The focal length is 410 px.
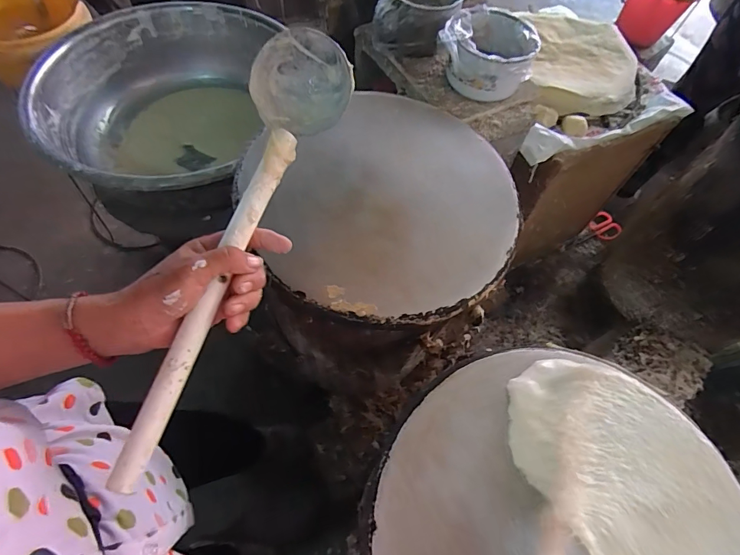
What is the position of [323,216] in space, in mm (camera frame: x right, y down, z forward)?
(-60, -79, 529)

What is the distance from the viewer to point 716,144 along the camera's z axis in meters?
0.767

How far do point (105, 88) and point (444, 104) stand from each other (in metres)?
0.820

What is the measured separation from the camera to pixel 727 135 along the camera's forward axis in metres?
0.737

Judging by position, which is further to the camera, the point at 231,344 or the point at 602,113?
the point at 231,344

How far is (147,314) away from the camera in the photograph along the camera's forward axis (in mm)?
302

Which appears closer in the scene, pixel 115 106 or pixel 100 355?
pixel 100 355

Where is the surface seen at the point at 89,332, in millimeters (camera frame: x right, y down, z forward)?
(-206, 40, 301)

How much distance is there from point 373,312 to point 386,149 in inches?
9.85

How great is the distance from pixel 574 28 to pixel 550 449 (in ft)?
3.585

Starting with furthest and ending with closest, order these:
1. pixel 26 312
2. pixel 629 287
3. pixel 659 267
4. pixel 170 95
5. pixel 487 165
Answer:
pixel 170 95, pixel 629 287, pixel 659 267, pixel 487 165, pixel 26 312

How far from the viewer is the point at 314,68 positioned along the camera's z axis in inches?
15.01

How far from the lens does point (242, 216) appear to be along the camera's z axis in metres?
0.342

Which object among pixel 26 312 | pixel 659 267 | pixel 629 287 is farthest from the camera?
pixel 629 287

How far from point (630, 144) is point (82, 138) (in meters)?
1.261

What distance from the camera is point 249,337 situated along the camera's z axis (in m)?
1.135

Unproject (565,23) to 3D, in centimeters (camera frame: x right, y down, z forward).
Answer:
(51.3, -66.6, 107.4)

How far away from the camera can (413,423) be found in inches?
17.09

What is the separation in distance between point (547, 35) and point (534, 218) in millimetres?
455

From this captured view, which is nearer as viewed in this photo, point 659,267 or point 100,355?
point 100,355

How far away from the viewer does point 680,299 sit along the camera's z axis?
86.2cm

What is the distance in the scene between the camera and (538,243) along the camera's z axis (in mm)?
1204

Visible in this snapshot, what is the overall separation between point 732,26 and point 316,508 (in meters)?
1.655
